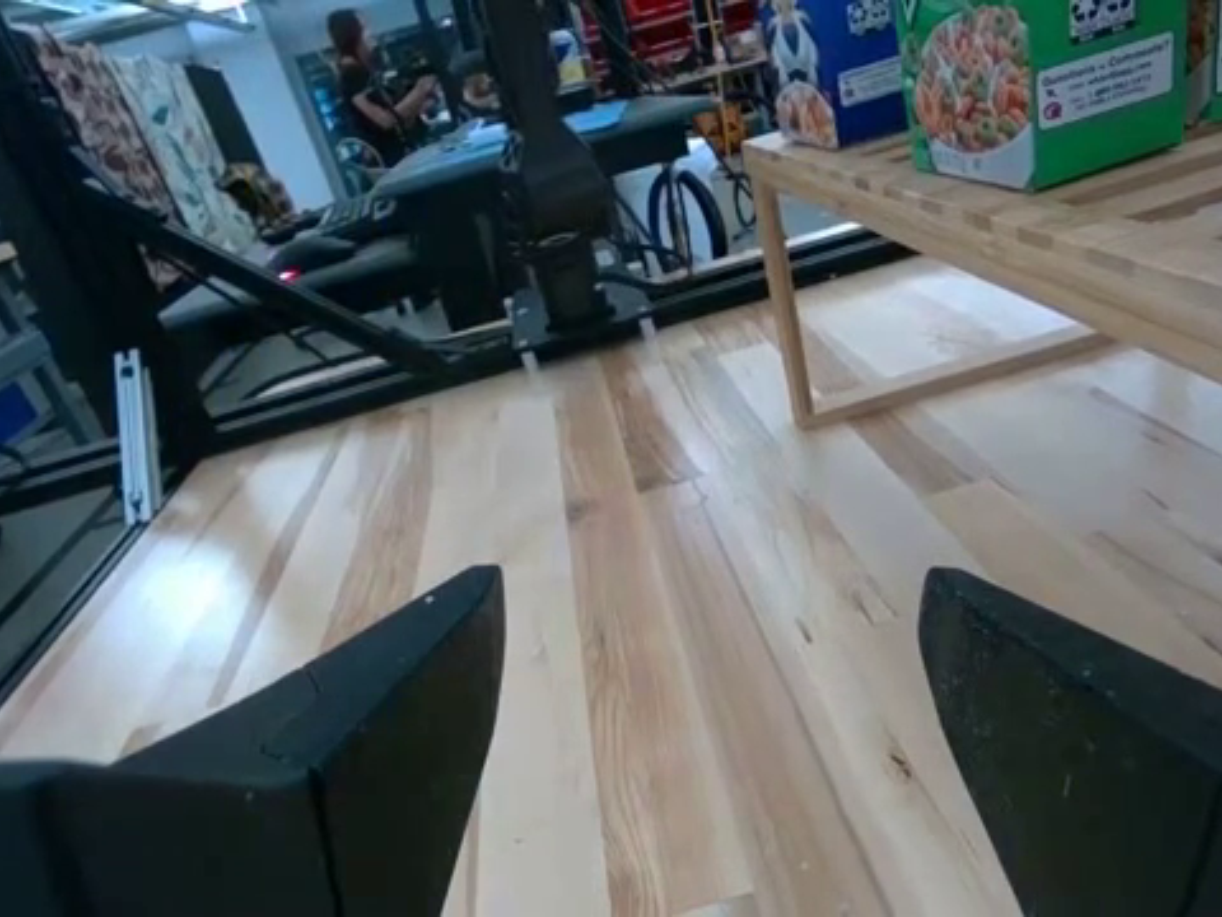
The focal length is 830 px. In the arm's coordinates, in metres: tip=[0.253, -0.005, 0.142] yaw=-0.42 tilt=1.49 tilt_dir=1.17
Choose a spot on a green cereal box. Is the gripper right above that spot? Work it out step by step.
Green cereal box: pixel (1042, 77)
Going straight down, the gripper lands: below the image
Offset right in the image ≈ 0.103 m
Offset up in the image ≈ 0.132 m
Image right, in the arm's axes = (cos(yaw), sin(yaw)) = (cos(-0.42), sin(-0.42)) = (0.913, -0.408)
Image up, in the arm's axes = (-sin(yaw), cos(yaw)) = (0.408, 0.913)
Move = offset right * image right + offset up * image up = 0.103 * (0.913, -0.408) + 0.132 * (0.408, 0.913) = (0.148, 0.078) m
New position = tip + move = (0.253, -0.005) + (0.148, 0.078) = (0.401, 0.073) m
Distance to move = sqrt(0.148^2 + 0.078^2) = 0.167 m
Lined up (within 0.02 m)? 0.167 >= 0.02, so no
